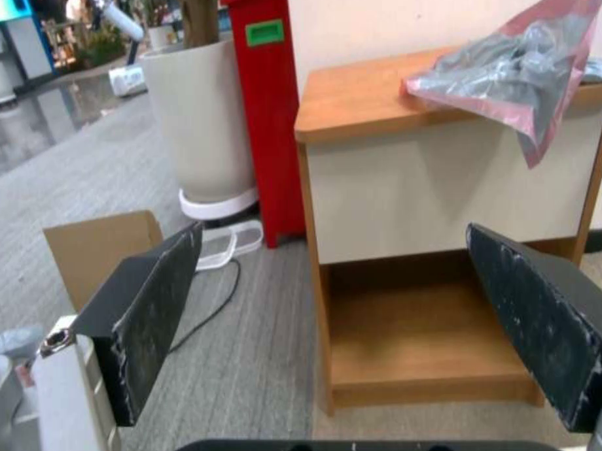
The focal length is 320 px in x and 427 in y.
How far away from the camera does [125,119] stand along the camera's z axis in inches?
111.49

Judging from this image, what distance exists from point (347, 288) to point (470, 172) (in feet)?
1.336

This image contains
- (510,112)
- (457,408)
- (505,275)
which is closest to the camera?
(505,275)

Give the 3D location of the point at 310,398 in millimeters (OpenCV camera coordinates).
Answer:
(19, 267, 657)

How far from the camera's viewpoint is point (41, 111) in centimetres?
368.7

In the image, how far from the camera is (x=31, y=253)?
4.244 ft

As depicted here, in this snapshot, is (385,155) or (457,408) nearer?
(385,155)

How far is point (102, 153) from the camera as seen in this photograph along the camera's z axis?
7.125 feet

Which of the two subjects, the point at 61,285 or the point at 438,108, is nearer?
the point at 438,108

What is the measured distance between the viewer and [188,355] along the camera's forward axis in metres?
0.783

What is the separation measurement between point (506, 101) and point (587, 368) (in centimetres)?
30.5

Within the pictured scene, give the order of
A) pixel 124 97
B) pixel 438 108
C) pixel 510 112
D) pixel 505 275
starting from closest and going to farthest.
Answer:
pixel 505 275 → pixel 510 112 → pixel 438 108 → pixel 124 97

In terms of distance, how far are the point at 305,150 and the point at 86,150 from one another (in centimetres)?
244.8

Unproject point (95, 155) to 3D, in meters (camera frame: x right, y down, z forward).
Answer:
(-1.403, -0.360, 2.170)

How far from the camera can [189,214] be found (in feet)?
3.810

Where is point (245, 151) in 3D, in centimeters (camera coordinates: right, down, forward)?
(-18.8, -19.0, 108.7)

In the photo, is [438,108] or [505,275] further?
[438,108]

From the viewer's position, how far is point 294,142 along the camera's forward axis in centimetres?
93.2

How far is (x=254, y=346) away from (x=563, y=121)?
66.3 cm

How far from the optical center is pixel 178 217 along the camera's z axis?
1.322m

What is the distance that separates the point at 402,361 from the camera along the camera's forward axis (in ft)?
1.973

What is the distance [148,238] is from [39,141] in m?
2.614

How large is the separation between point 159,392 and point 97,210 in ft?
3.488
